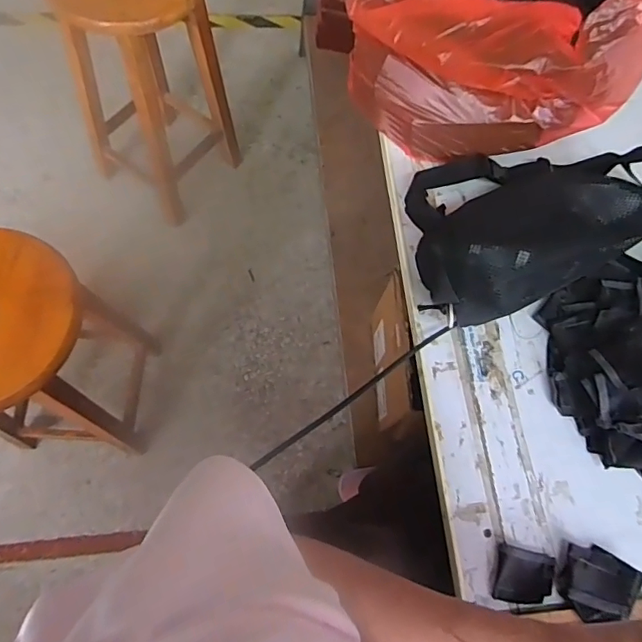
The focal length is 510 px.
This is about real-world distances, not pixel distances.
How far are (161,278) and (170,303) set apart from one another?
9.7 centimetres

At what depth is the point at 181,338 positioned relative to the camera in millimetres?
1334

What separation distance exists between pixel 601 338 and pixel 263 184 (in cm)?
118.5

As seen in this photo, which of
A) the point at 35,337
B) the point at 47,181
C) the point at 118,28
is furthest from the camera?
the point at 47,181

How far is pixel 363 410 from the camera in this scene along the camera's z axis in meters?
1.134

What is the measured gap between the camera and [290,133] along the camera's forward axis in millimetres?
1567

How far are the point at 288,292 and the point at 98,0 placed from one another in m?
0.769

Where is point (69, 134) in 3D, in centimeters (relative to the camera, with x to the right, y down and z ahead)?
(-76.1, -56.6, 155.1)

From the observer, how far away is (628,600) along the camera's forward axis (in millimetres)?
470

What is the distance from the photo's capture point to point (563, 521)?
20.02 inches

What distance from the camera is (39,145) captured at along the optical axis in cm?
152.9

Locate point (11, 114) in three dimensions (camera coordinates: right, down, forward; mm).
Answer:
(-922, -615, 1526)

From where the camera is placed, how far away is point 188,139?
5.095 ft

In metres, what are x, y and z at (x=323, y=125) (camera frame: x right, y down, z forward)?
(0.007, -0.528, 1.385)

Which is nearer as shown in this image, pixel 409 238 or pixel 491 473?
pixel 491 473

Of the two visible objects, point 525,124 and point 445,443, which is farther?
point 525,124

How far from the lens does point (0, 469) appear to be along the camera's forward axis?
1178 mm

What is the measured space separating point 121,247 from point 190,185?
0.270 meters

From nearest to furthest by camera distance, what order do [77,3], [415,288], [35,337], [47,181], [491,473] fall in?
[491,473] → [415,288] → [35,337] → [77,3] → [47,181]

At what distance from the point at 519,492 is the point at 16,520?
3.745ft

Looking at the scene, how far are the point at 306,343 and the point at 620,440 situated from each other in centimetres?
90.9

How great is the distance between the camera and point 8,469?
117.9 centimetres

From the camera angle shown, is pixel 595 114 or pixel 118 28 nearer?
pixel 595 114
